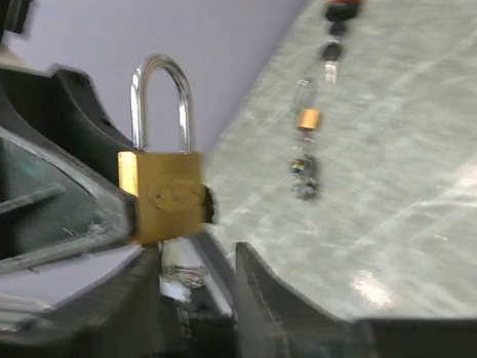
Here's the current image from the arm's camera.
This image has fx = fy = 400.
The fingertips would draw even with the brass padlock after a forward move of 1.4 centimeters.
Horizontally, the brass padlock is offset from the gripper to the left.
